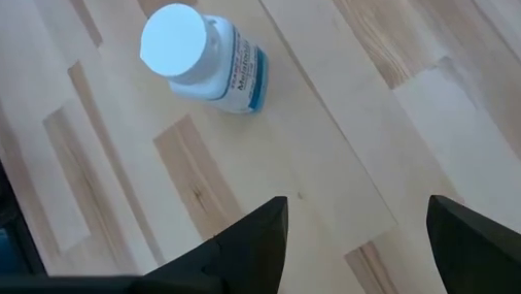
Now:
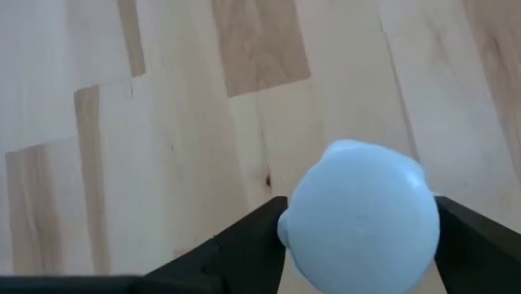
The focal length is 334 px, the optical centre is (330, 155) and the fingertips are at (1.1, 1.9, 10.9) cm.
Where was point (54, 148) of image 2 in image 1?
[67, 107]
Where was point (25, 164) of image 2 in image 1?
[55, 124]
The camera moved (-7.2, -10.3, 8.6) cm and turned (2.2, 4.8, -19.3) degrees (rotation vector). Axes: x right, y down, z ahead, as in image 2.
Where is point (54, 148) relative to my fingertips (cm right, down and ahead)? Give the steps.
In image 1: (67, 107)
Lens distortion: small
Corrected for the turn = (67, 107) rotated by (-2.2, -4.8, 19.3) degrees = (53, 23)
Disparity in y = 23 − 148 = -125 px
Pixels from centre = 23 − 155 = -132 px
Depth = (focal length × move down − pixels from centre × move ahead) ÷ disparity = (334 × (-10.3) − (-132) × 8.6) ÷ (-125) = (-3440.2 − (-1135.2)) ÷ (-125) = -2305 ÷ (-125) = 18.4 cm
Right of the camera ≈ -15.5 cm
Down from the camera ≈ -0.4 cm
From the fingertips = (right, down, depth) − fingertips = (-15.5, -0.4, 18.4) − (1.1, 1.9, 10.9) = (-16.6, -2.3, 7.5) cm
Would closing now pinch that exact spot? no
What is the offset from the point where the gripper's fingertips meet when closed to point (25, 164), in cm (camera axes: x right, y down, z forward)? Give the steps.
In image 1: (55, 124)
Lens distortion: small
Corrected for the turn = (55, 124) rotated by (-2.2, -4.8, 19.3) degrees = (34, 35)
Disparity in y = 35 − 164 = -129 px
Pixels from centre = 35 − 155 = -120 px
Depth = (focal length × move down − pixels from centre × move ahead) ÷ disparity = (334 × (-10.3) − (-120) × 8.6) ÷ (-129) = (-3440.2 − (-1032)) ÷ (-129) = -2408.2 ÷ (-129) = 18.7 cm
Right of the camera ≈ -17.3 cm
Down from the camera ≈ 0.5 cm
From the fingertips = (right, down, depth) − fingertips = (-17.3, 0.5, 18.7) − (1.1, 1.9, 10.9) = (-18.4, -1.4, 7.8) cm
Would closing now pinch that exact spot? no
